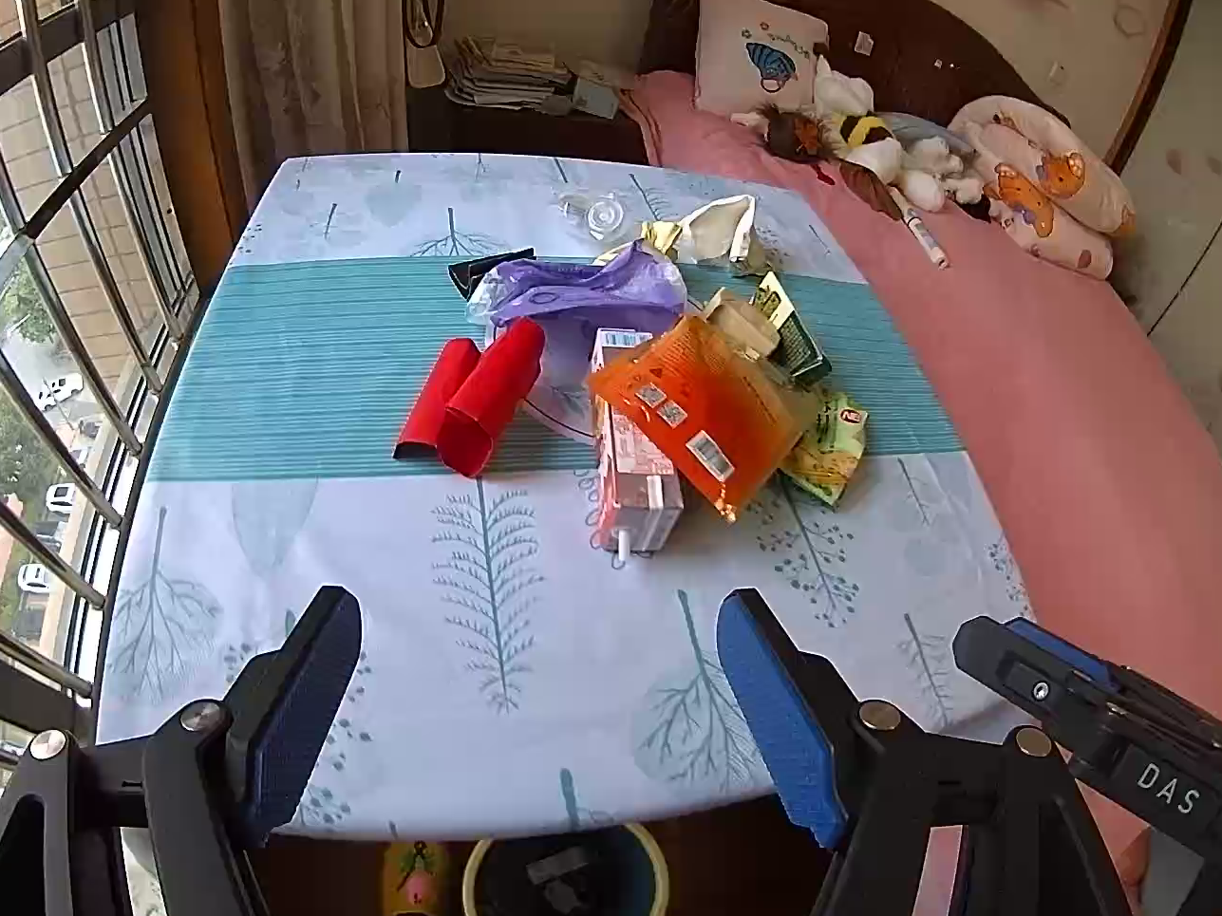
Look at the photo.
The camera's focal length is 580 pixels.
What would you say the width of the packet at <726, 419> is? I need it in inches. A rough figure will do. Answer: 4
What's farther from the viewpoint: the packet at <726, 419> or the purple bag? Answer: purple bag
